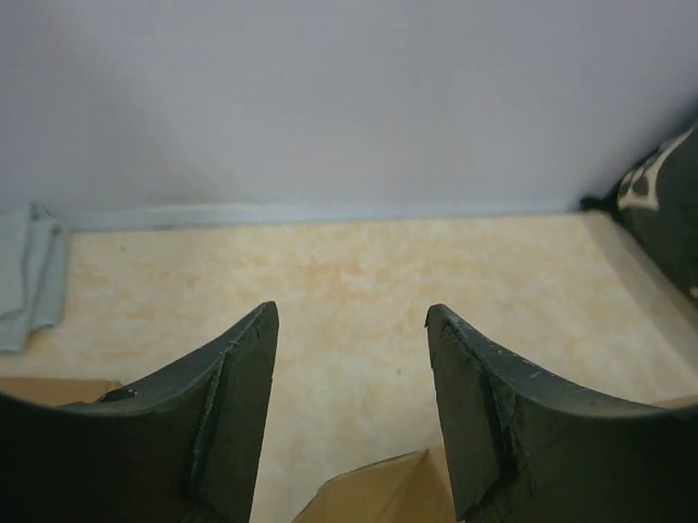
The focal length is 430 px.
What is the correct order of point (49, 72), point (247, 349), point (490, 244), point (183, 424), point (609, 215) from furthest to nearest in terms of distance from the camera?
point (609, 215)
point (490, 244)
point (49, 72)
point (247, 349)
point (183, 424)

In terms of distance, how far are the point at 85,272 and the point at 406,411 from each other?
423 millimetres

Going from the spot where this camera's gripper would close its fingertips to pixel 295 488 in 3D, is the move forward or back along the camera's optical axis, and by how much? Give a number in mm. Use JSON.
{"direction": "forward", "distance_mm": 250}

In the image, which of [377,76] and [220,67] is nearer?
[220,67]

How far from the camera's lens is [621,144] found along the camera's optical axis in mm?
606

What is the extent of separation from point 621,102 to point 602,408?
24.40 inches

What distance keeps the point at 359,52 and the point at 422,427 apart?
40.4 centimetres

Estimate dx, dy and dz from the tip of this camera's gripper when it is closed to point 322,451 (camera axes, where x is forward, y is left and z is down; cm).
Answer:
(27.2, 3.3, 16.9)

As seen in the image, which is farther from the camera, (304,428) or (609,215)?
(609,215)

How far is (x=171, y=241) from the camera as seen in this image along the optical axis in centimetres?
56.7

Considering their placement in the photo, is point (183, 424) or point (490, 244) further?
point (490, 244)

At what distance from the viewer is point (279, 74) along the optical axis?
1.524ft

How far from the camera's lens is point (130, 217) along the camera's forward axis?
58.3 centimetres

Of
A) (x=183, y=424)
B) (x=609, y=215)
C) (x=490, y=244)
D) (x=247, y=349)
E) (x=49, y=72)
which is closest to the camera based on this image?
(x=183, y=424)

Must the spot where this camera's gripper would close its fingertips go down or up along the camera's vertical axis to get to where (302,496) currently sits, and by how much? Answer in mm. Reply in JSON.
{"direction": "down", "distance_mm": 200}

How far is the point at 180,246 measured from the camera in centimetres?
56.3

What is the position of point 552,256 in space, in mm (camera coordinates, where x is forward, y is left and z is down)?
(604, -282, -8)

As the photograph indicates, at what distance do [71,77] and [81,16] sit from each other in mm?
70

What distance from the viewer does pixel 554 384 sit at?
0.271 feet

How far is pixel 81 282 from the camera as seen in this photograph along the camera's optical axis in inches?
20.37

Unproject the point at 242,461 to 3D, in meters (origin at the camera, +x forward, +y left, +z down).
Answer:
(0.104, 0.028, 0.049)

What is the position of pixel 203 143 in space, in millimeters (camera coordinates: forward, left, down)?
(521, 186, -146)

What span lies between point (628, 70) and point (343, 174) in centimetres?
37.5

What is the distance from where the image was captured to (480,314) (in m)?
0.535

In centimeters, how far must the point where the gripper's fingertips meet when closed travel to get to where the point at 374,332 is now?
36.4

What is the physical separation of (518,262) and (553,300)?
70 mm

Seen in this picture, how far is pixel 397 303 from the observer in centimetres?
53.5
